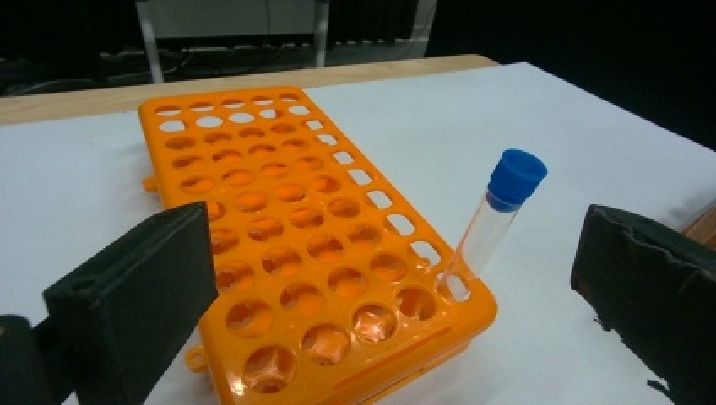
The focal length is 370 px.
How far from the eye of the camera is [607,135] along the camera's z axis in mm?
446

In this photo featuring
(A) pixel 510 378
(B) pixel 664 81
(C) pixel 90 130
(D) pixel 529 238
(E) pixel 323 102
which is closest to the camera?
(A) pixel 510 378

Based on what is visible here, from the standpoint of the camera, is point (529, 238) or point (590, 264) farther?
point (529, 238)

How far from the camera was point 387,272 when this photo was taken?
178 mm

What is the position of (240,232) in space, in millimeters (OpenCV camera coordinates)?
(-58, 14, 180)

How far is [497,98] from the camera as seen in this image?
0.484 m

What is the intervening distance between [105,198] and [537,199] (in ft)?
1.114

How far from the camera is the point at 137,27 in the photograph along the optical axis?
175.4 centimetres

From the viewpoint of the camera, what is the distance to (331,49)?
2.344 meters

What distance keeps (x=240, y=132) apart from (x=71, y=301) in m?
0.209

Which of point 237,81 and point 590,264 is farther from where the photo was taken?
point 237,81

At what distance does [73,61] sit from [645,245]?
6.007ft

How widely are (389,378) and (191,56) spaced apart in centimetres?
215.9

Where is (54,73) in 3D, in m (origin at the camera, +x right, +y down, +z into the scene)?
(-1.276, -0.547, 1.529)

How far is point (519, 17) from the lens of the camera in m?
1.166

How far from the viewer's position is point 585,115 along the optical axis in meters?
0.484

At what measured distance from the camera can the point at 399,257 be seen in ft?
0.606

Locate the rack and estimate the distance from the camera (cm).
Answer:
(279, 220), 19.0 cm
